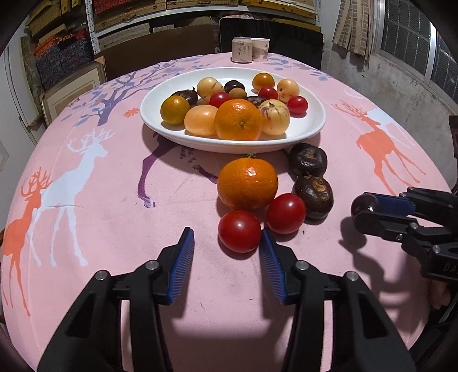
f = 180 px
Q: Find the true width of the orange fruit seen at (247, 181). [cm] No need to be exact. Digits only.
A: 4
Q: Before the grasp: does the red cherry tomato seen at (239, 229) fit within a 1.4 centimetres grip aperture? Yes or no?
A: no
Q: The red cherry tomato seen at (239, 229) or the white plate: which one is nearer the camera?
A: red cherry tomato
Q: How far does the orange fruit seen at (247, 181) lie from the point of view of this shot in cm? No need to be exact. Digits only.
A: 12
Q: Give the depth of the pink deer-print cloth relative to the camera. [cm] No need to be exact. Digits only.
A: 15
